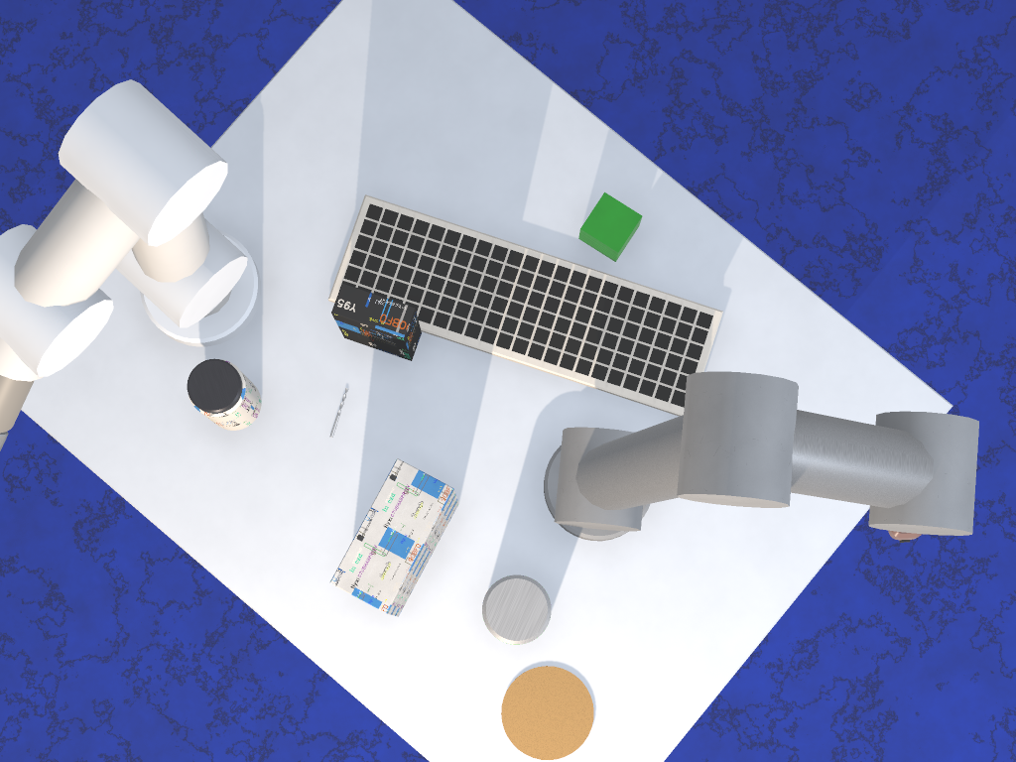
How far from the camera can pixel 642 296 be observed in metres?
2.097

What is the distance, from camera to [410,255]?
2104mm

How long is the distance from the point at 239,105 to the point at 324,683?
953mm

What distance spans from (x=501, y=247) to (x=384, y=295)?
0.476 ft

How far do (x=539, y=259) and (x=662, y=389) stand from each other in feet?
0.673

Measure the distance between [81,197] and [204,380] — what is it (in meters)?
0.338

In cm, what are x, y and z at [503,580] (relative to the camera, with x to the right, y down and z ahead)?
(-0.5, 21.4, 195.9)

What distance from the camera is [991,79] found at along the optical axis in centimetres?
303.4

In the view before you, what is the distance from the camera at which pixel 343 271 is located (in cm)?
210.4

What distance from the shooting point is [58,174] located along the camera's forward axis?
300.9cm

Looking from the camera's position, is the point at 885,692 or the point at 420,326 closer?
the point at 420,326

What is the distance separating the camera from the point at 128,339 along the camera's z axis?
2107 mm

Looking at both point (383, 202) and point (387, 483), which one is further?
point (383, 202)

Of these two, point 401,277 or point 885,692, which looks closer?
point 401,277

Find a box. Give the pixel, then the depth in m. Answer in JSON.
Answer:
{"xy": [377, 321], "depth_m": 1.944}

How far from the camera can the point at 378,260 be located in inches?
82.79

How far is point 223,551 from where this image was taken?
207.2cm

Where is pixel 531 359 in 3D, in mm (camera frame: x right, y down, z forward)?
(27, -24, 2090)
